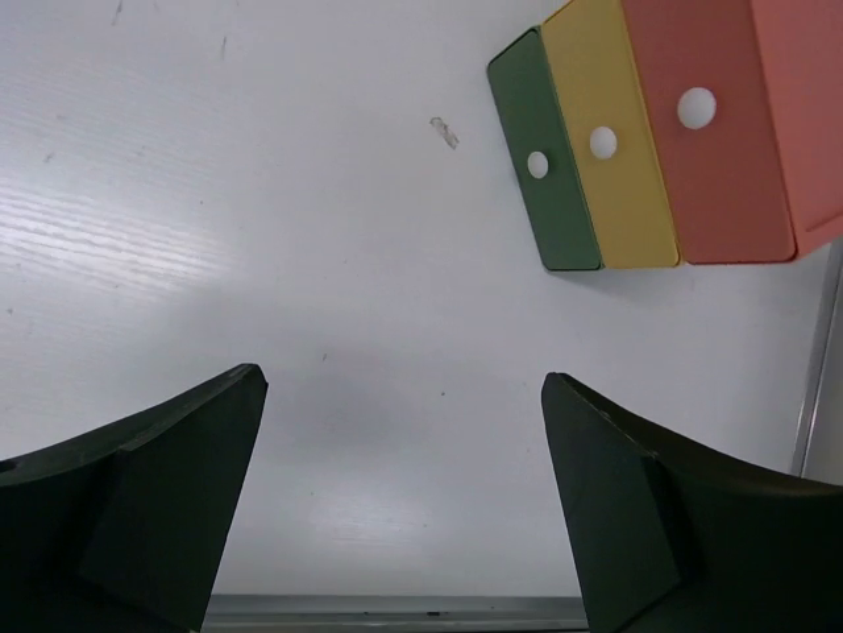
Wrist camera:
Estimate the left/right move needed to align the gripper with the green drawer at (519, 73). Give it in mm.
78 to the right
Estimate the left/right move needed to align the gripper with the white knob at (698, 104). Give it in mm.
154 to the right
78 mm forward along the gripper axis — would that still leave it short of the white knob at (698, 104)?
yep
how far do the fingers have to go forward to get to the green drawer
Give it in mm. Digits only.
314
